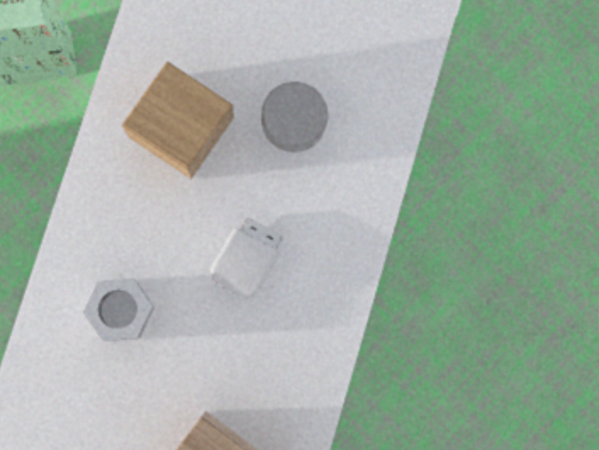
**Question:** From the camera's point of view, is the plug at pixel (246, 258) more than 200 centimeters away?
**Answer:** No.

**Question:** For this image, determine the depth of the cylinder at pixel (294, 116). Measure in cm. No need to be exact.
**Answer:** 73 centimeters.

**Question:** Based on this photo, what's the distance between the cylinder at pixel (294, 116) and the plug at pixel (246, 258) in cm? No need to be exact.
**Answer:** 8 centimeters.

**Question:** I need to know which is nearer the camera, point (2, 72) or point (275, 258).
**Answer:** Point (275, 258).

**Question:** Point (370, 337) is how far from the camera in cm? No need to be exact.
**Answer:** 108 centimeters.

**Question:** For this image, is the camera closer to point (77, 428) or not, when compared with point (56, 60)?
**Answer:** Yes.

